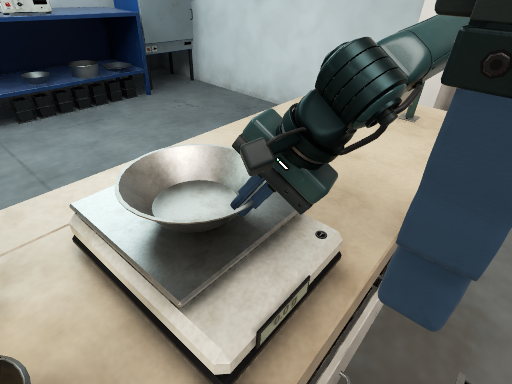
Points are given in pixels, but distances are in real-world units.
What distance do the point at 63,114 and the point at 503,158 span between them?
162.14 inches

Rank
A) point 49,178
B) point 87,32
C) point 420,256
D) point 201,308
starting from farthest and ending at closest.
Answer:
point 87,32 → point 49,178 → point 201,308 → point 420,256

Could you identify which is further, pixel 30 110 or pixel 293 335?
pixel 30 110

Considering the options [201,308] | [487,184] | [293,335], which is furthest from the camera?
[293,335]

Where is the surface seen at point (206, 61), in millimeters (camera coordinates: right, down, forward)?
(-729, -1921, 4558)

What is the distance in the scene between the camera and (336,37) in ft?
10.509

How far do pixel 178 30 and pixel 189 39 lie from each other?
9.82 inches

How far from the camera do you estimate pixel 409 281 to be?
9.4 centimetres

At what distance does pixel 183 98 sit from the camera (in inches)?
160.33

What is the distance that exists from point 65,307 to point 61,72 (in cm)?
410.7

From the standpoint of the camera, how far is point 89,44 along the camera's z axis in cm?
404.3

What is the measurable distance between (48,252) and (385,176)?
0.735 metres

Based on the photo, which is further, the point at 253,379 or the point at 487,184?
the point at 253,379

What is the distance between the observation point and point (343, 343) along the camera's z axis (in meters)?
0.714

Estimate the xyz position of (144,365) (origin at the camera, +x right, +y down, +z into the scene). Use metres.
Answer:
(-0.136, 0.211, 0.376)

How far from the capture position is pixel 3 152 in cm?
267.5

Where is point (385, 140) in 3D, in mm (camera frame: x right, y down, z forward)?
(402, -160, 962)

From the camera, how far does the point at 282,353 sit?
0.396 m

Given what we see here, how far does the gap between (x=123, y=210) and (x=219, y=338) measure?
0.248 m

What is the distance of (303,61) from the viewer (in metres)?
3.554

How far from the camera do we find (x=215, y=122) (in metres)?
3.435

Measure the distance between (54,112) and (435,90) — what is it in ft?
12.067

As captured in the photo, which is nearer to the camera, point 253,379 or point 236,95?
point 253,379
